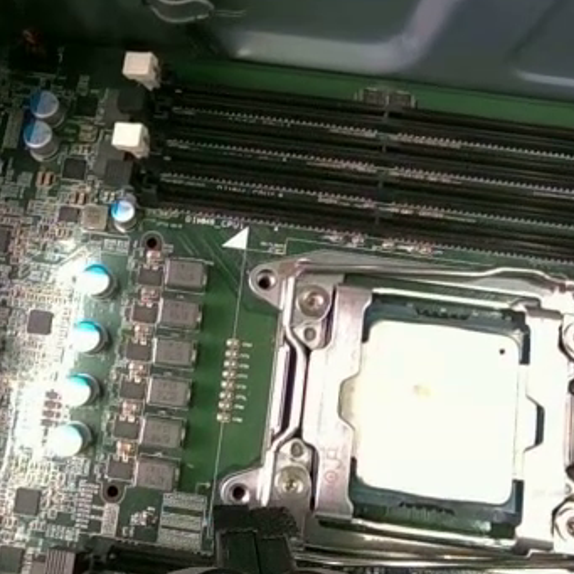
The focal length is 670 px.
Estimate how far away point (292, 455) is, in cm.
16.8
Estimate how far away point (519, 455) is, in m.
0.164
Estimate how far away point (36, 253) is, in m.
0.184
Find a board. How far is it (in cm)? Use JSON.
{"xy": [19, 347], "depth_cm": 17.9}
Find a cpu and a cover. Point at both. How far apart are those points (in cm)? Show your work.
Cpu: pixel (438, 404), depth ≈ 16.6 cm
Cover: pixel (556, 303), depth ≈ 17.3 cm
Offset in the image plane ≈ 4.2 cm
Depth offset = 17.3 - 16.6 = 0.7 cm
Distance = sqrt(offset in the image plane^2 + depth offset^2) = sqrt(4.2^2 + 0.7^2) = 4.3 cm
